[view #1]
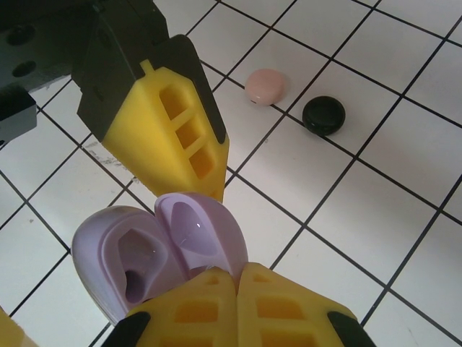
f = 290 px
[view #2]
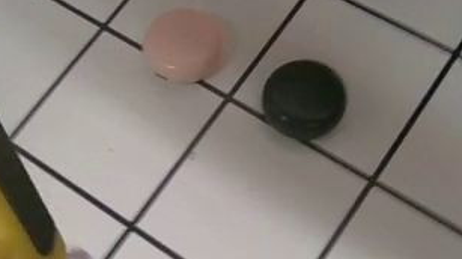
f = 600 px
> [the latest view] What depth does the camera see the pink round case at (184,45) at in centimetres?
36.1 cm
